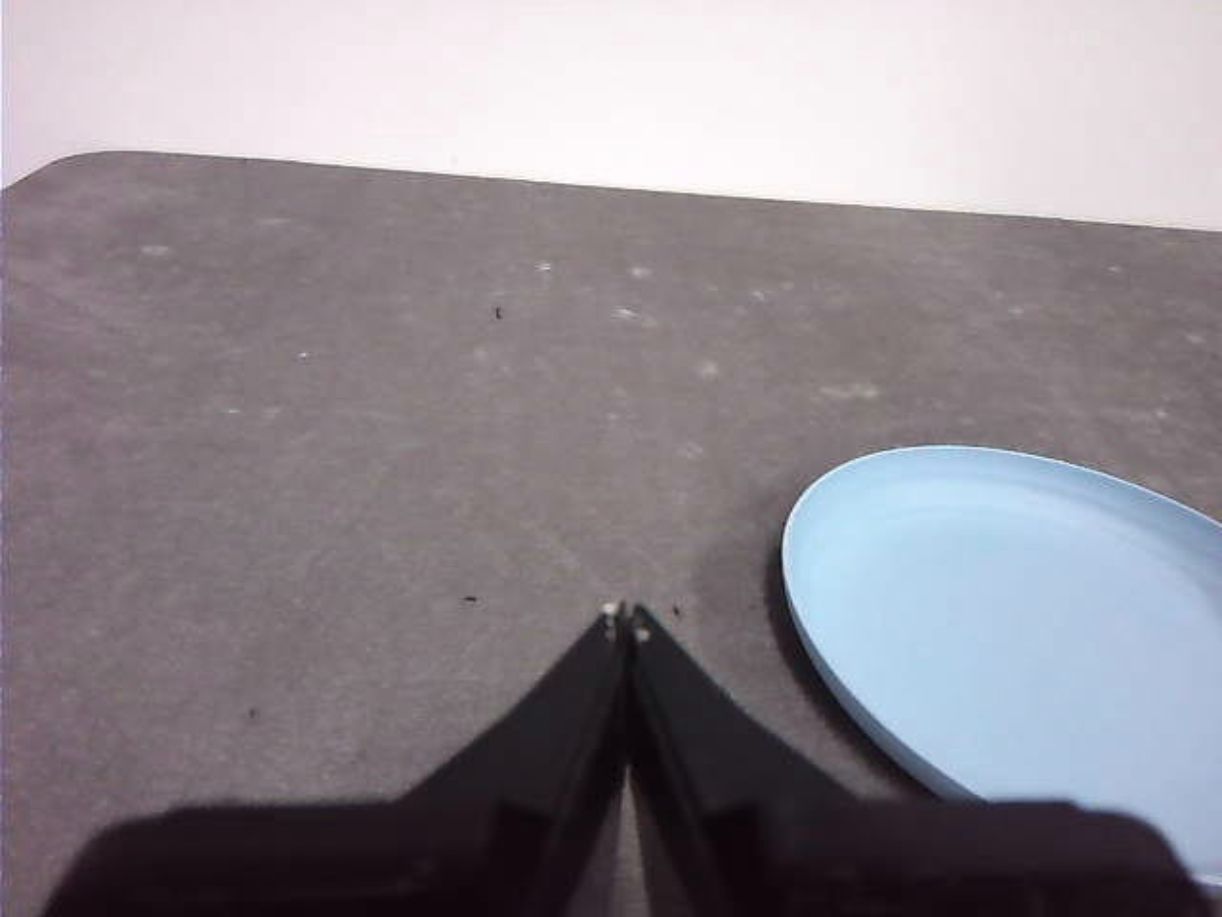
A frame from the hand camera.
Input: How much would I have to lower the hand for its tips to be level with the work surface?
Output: 11.6 cm.
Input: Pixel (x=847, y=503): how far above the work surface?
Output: 1.5 cm.
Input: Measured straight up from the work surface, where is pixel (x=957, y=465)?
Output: 1.8 cm.
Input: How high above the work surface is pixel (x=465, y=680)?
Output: 0.0 cm.
